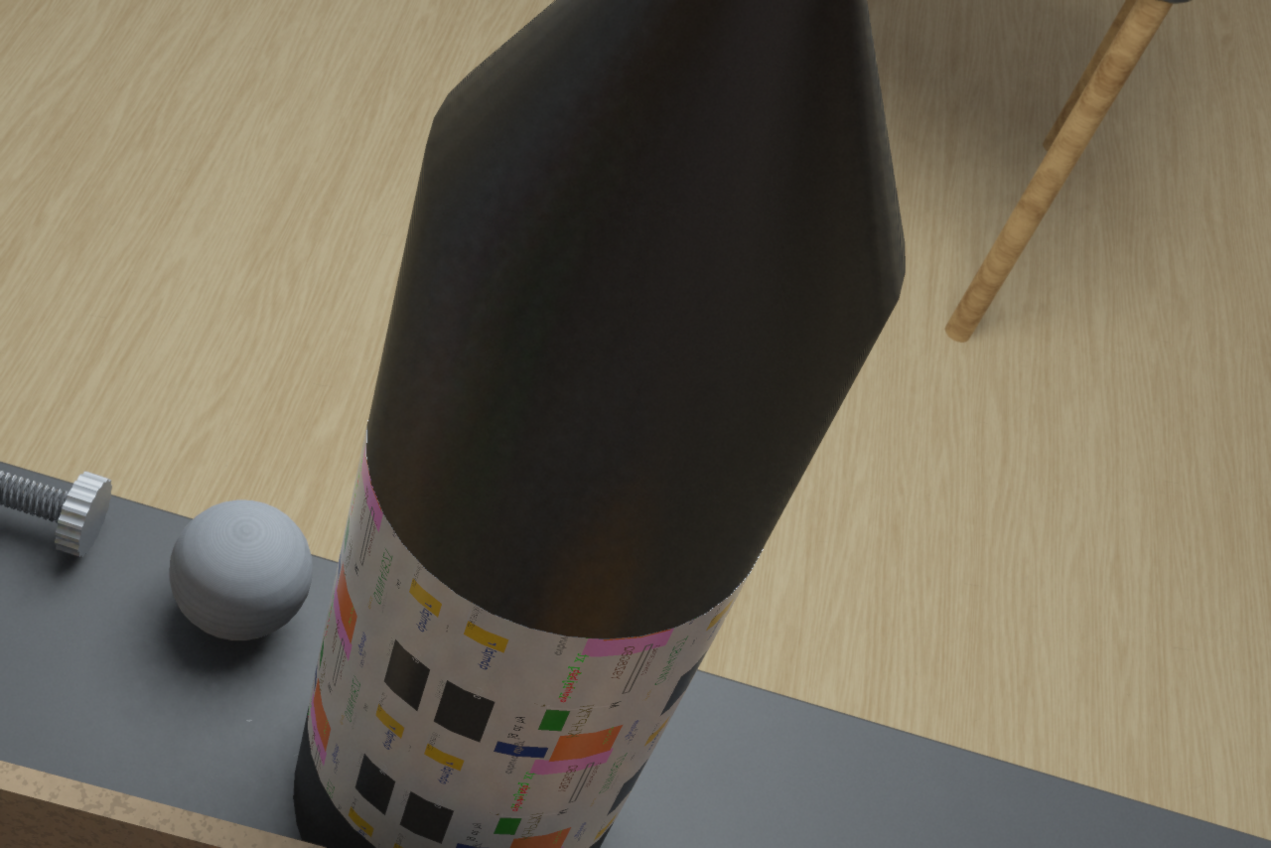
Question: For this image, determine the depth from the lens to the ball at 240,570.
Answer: The camera sees the ball at 240,570 at a depth of 45.0 centimetres.

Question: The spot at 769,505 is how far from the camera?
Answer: The distance from the camera to the spot at 769,505 is 30.9 centimetres.

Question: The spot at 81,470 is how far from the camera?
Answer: The distance between the lens and the spot at 81,470 is 133.6 centimetres.

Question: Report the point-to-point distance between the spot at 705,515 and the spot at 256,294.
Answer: In the real scene, the spot at 705,515 and the spot at 256,294 are separated by 126.4 centimetres, point to point.

